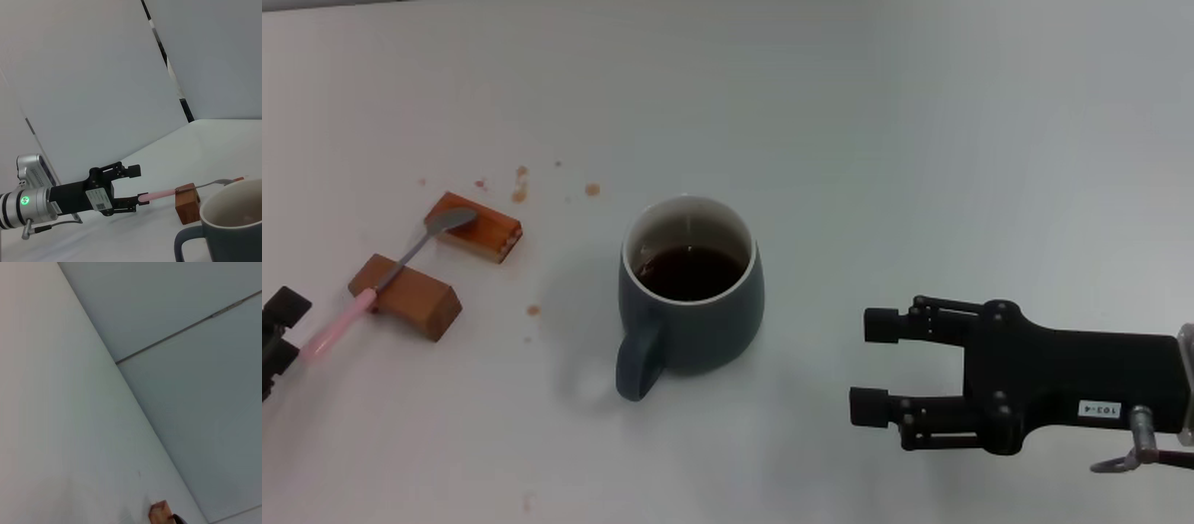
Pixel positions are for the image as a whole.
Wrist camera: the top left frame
From this vantage point, how far off is the point at <157, 30>?
The point at <157, 30> sits about 94.1 centimeters away.
Can you tell if the point at <120, 57> is closer to the camera than the pink handle at <160, 193>?
no
How far does the point at <231, 230> lie from the point of view of this shot?
The depth is 27.0 centimeters.
Between the point at <205, 82> and the pink handle at <160, 193>, what's the distance?
About 42.8 centimeters.
Judging by depth only, is the point at <112, 158> nearer to the viewer than the point at <226, 21>?
no
How far away from the viewer does the point at <187, 17> sit?
Looks like 80.4 centimeters.
Guess how far the point at <205, 82> is from the lens.
I'd estimate 86.8 centimeters.
